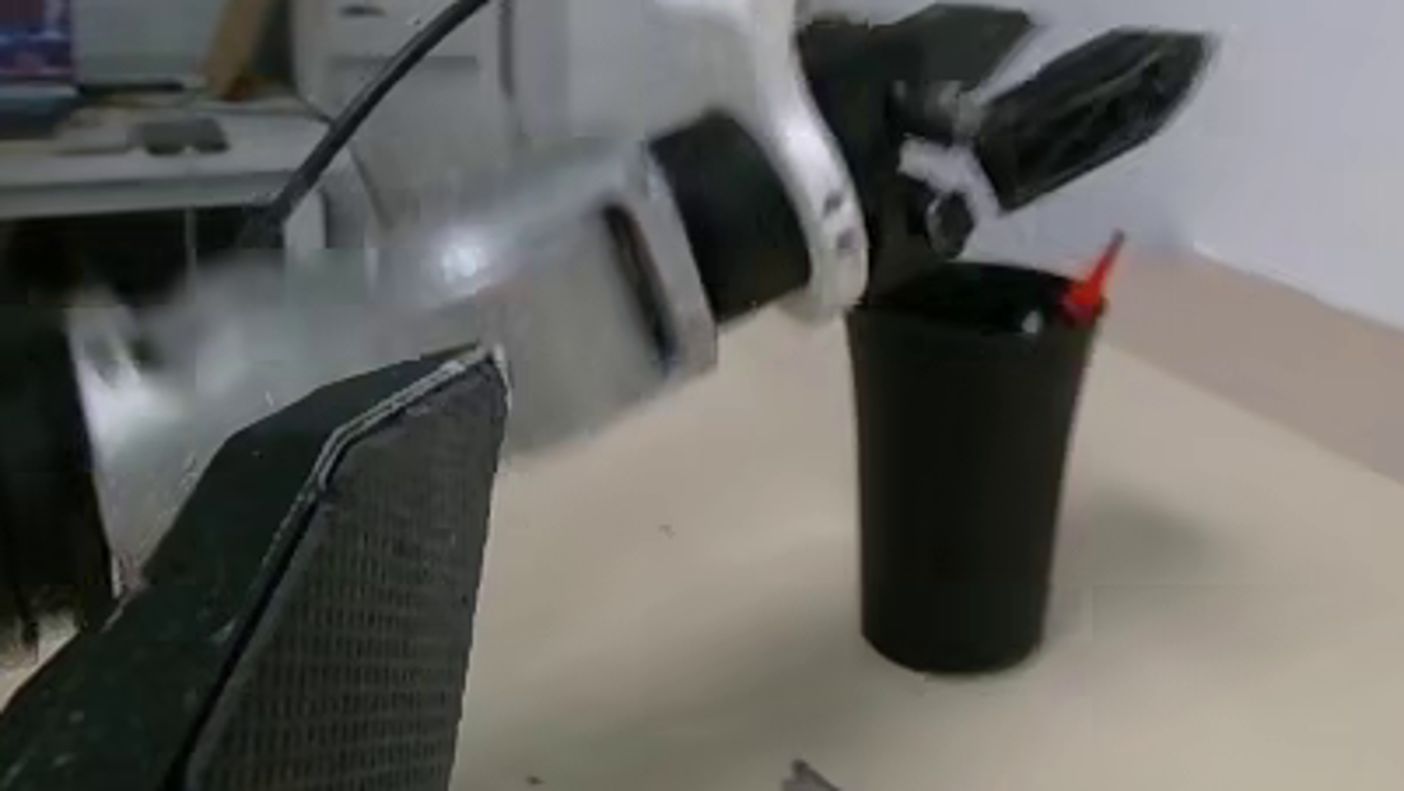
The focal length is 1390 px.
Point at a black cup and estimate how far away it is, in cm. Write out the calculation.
Pixel: (950, 568)
Edges: (859, 469), (1062, 469)
Span in pixels = 1062 − 859 = 203 px
True span ≈ 5.9 cm
Depth = focal length × true span / span in pixels = 1390 × 5.9 / 203 = 40.4 cm
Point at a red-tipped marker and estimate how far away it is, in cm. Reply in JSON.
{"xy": [1090, 295], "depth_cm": 40.1}
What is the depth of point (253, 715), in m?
0.062
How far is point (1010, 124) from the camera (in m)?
0.347
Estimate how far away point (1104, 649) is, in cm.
44.3
